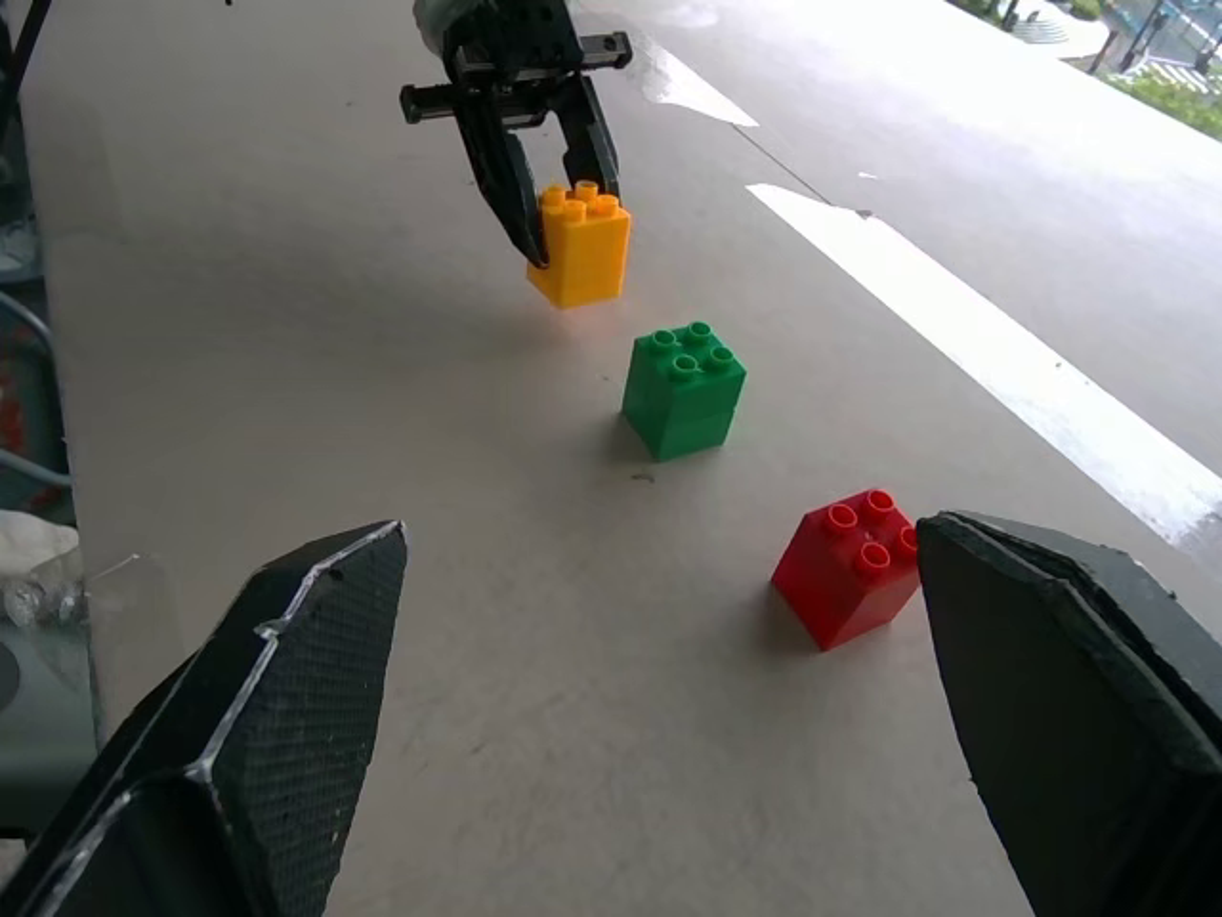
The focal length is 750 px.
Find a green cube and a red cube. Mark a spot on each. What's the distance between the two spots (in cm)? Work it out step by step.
Green cube: at (684, 377), depth ~ 25.9 cm
Red cube: at (846, 577), depth ~ 21.7 cm
Gap in the image plane ~ 7.6 cm
Depth gap = 25.9 - 21.7 = 4.2 cm
Straight-line distance = sqrt(gap in the image plane**2 + depth gap**2) = sqrt(7.6**2 + 4.2**2) = 8.7 cm
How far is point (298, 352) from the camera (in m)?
0.298
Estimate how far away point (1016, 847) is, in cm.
7.5
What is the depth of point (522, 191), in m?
0.298
